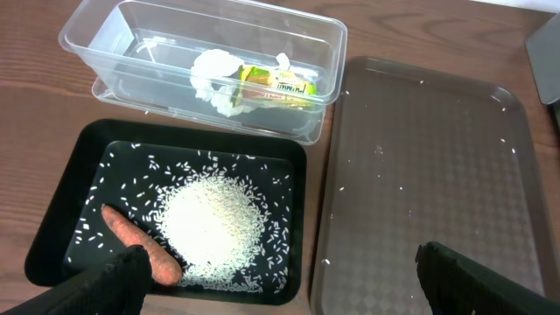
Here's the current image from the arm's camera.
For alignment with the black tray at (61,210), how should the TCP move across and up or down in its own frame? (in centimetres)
Left by 24.5 cm; down by 11.8 cm.
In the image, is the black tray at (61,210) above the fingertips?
Yes.
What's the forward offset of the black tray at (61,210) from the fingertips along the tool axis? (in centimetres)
18.4 cm.
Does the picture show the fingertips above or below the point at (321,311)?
Above.
